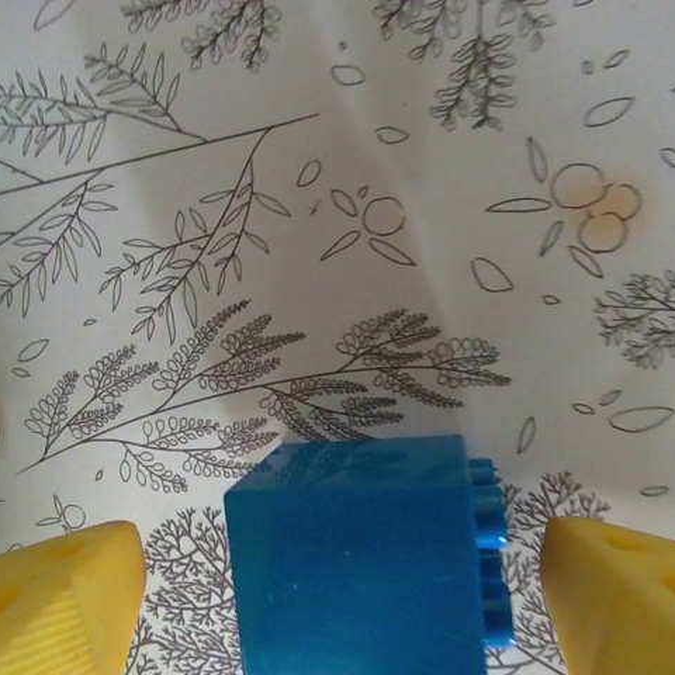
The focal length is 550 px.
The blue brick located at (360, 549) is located 1.2 cm from the end effector's fingertips.
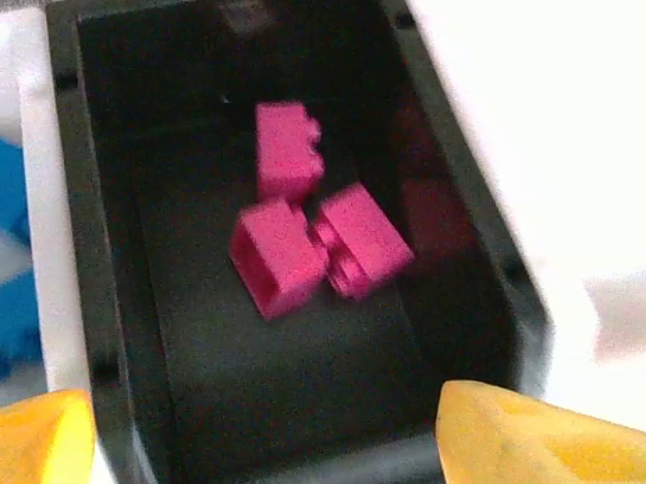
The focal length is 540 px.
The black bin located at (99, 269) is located 7.1 cm from the end effector's fingertips.
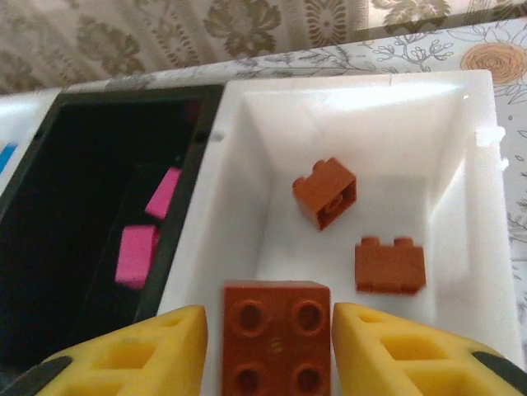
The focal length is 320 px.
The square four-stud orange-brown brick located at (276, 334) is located 0.9 cm from the end effector's fingertips.
